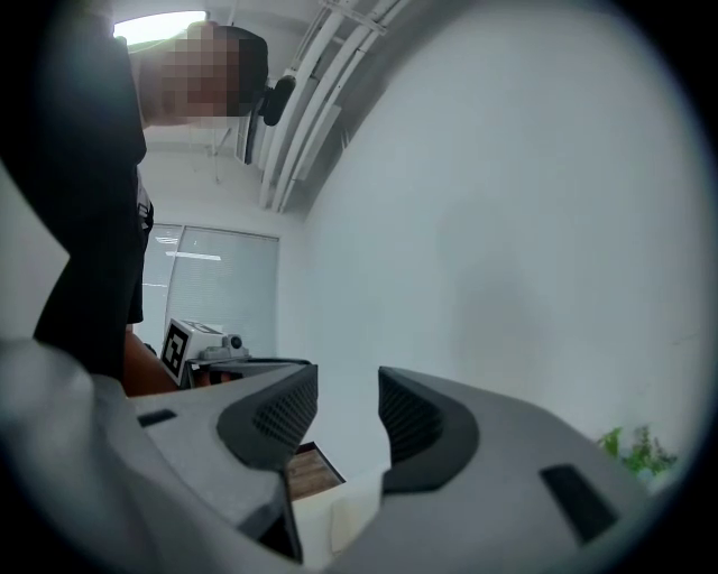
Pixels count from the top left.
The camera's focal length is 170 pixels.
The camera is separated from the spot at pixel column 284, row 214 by 188.8 cm.
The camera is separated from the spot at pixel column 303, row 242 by 195.7 cm.
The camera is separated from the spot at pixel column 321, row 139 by 116.1 cm.
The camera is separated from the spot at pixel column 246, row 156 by 118.6 cm.
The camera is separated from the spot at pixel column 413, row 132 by 59.1 cm.
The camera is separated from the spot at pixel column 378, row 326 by 76.6 cm.
